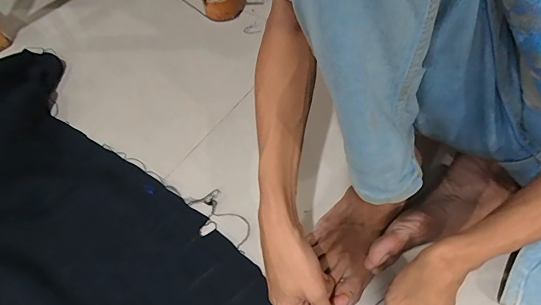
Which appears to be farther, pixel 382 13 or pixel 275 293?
pixel 275 293

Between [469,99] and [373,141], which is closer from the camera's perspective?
[373,141]

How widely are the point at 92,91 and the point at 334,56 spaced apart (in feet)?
2.008

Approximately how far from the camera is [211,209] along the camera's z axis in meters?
0.526

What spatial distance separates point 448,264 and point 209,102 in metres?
0.465

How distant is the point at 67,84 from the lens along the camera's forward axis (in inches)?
28.20

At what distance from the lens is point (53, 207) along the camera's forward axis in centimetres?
53.2

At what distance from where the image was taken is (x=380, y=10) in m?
0.232

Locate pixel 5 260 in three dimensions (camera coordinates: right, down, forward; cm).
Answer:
(-33.1, 13.4, 48.3)

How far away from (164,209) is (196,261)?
0.093 metres

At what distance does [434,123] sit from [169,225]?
14.45 inches

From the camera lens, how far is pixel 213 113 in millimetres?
641

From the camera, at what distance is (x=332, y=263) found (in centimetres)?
44.5

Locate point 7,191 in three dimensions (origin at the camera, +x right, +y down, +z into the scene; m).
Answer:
(-0.357, 0.053, 0.525)

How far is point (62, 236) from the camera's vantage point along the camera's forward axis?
511mm

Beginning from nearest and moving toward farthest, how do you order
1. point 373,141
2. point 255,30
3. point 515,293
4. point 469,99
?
point 373,141
point 469,99
point 515,293
point 255,30

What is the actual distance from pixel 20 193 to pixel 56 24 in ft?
1.537

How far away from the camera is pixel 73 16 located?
2.775 ft

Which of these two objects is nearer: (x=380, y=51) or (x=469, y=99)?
(x=380, y=51)

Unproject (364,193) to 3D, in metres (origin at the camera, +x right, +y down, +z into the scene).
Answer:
(0.097, 0.042, 0.380)

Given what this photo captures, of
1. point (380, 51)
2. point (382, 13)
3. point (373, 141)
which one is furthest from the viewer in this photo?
point (373, 141)

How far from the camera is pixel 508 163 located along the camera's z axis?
40.7 cm

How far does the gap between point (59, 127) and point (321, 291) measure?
1.708ft
